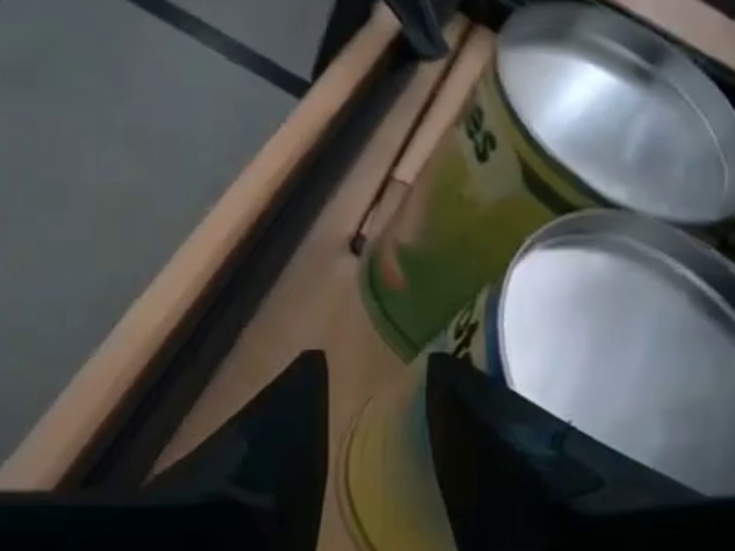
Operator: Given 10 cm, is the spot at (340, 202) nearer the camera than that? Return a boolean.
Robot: false
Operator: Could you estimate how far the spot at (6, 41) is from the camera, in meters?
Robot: It's roughly 1.311 m from the lens.
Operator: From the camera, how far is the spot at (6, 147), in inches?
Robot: The depth is 46.1 in.
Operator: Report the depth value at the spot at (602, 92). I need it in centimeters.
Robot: I'd estimate 15.9 cm.
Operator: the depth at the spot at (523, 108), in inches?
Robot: Looks like 5.7 in.
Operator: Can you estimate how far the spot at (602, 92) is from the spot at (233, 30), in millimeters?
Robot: Just about 1575 mm.
